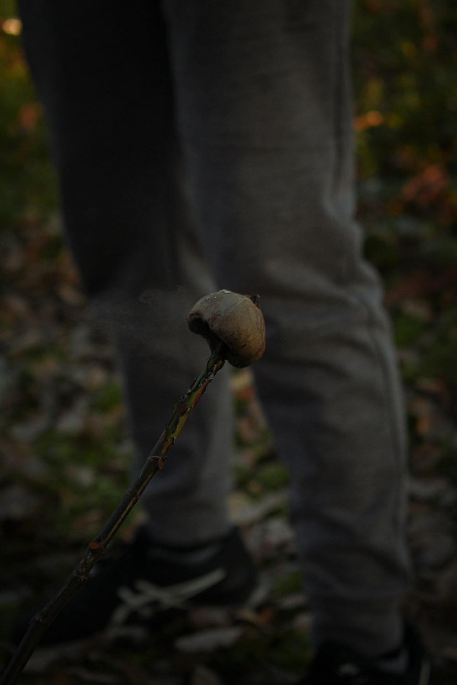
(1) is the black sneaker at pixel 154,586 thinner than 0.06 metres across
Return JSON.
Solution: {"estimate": false}
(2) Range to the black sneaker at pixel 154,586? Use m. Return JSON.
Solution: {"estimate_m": 1.083}
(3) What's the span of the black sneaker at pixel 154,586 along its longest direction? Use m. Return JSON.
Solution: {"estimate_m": 0.290}
